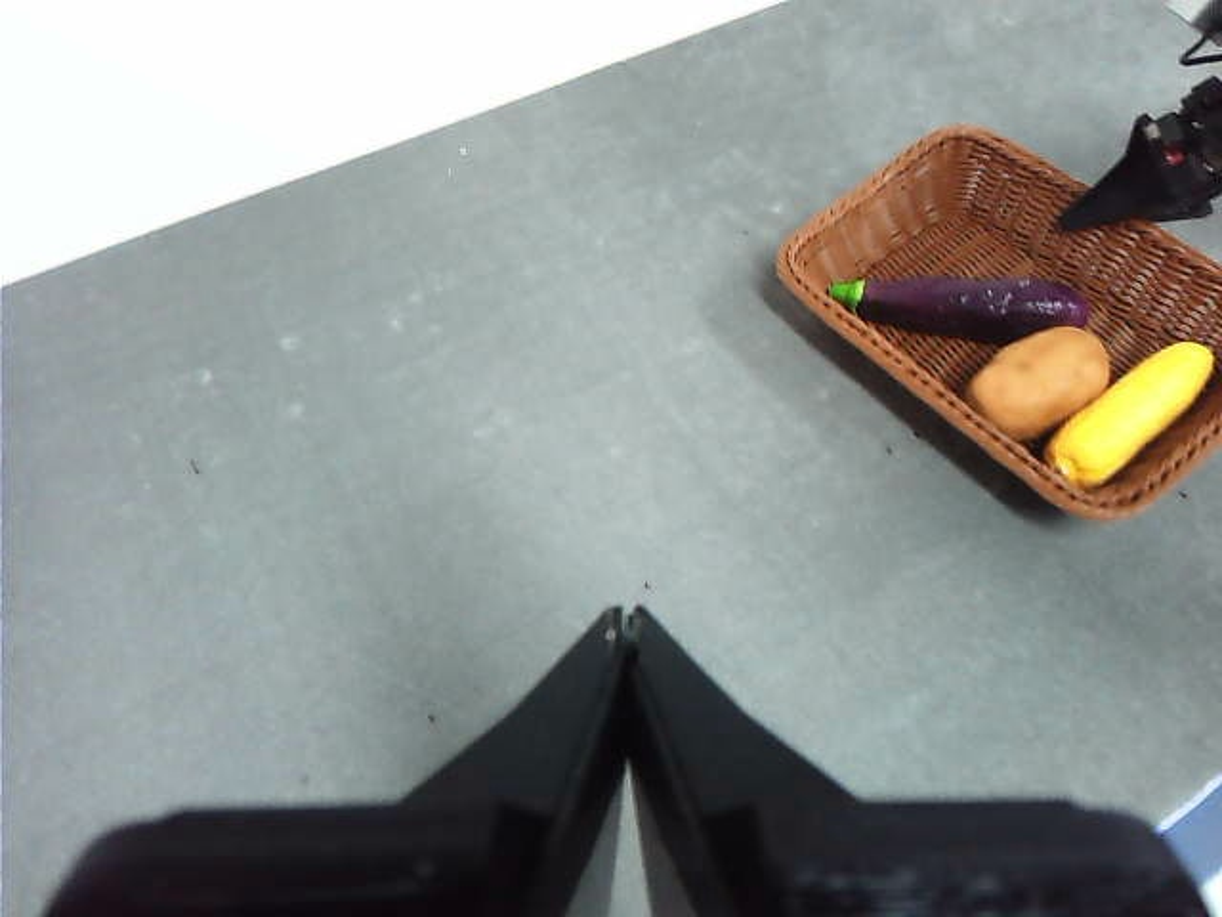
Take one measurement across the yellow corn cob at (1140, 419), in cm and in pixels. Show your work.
Real size: about 3.8 cm
Endpoints: (1113, 387), (1156, 438)
Size in pixels = sqrt((1156 - 1113)^2 + (438 - 387)^2) = 67 px
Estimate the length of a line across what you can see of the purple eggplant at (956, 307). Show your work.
Real size: about 4.0 cm
Endpoints: (956, 336), (958, 277)
Size in pixels = sqrt((958 - 956)^2 + (336 - 277)^2) = 59 px
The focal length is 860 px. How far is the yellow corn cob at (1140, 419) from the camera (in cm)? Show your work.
Distance = focal length * real size / size in pixels = 860 * 3.8 / 67 = 48.8 cm
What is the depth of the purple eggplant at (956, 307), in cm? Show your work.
Distance = focal length * real size / size in pixels = 860 * 4.0 / 59 = 58.3 cm
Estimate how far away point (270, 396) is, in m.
0.635
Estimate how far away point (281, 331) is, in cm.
67.2
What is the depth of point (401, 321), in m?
0.674
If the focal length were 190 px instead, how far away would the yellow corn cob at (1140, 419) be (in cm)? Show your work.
Distance = focal length * real size / size in pixels = 190 * 3.8 / 67 = 10.8 cm
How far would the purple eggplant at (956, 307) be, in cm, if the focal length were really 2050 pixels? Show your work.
Distance = focal length * real size / size in pixels = 2050 * 4.0 / 59 = 139.0 cm
